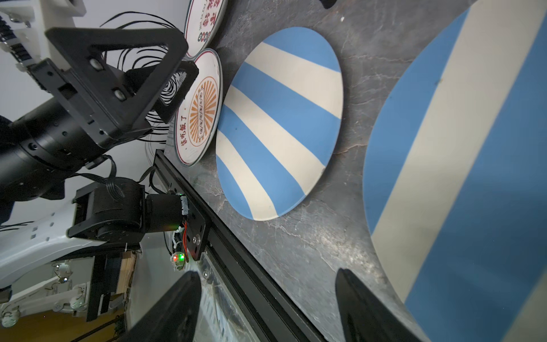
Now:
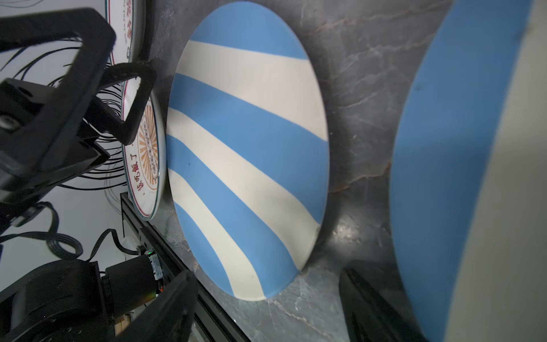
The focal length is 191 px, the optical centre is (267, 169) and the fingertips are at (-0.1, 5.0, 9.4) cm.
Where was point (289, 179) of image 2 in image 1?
[310, 142]
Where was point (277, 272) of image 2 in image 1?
[289, 200]
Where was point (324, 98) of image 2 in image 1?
[345, 97]
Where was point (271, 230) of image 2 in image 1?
[290, 175]
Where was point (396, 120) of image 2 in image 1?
[377, 115]
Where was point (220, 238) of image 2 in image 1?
[249, 182]
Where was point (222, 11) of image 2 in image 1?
[290, 30]
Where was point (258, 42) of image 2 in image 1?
[311, 55]
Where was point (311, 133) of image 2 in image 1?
[333, 115]
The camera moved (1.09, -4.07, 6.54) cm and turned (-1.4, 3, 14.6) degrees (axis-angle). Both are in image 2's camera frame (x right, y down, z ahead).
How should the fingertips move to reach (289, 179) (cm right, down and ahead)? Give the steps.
In image 1: (310, 142)
Lens distortion: small
Without the rotation = (310, 142) rotated by (1.4, -3, -14.6) degrees = (291, 129)
Parallax in y = 129 - 179 = -50 px
Pixels from centre = 129 - 169 = -40 px
Depth = (focal length * move down - pixels from centre * move ahead) / parallax = (191 * (-4.07) - (-40) * 6.54) / (-50) = (-777.37 - (-261.6)) / (-50) = -515.77 / (-50) = 10.3 cm
Right of the camera = (x - centre x) * depth / focal length = (289 - 267) * 10.3 / 191 = 1.2 cm
Down from the camera = (y - centre y) * depth / focal length = (179 - 169) * 10.3 / 191 = 0.5 cm
From the fingertips = (right, down, depth) - fingertips = (1.2, 0.5, 10.3) - (-0.1, 5.0, 9.4) = (1.3, -4.5, 0.9) cm
Would closing now pinch that exact spot? no
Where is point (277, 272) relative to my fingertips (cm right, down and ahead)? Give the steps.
In image 1: (289, 200)
Lens distortion: small
Without the rotation = (289, 200) rotated by (1.4, -3, -14.6) degrees = (285, 190)
Parallax in y = 190 - 272 = -82 px
Pixels from centre = 190 - 169 = 21 px
Depth = (focal length * move down - pixels from centre * move ahead) / parallax = (191 * (-4.07) - 21 * 6.54) / (-82) = (-777.37 - 137.34) / (-82) = -914.71 / (-82) = 11.2 cm
Right of the camera ~ 0.6 cm
Down from the camera ~ 5.7 cm
From the fingertips = (right, down, depth) - fingertips = (0.6, 5.7, 11.2) - (-0.1, 5.0, 9.4) = (0.7, 0.7, 1.8) cm
Would closing now pinch that exact spot? maybe
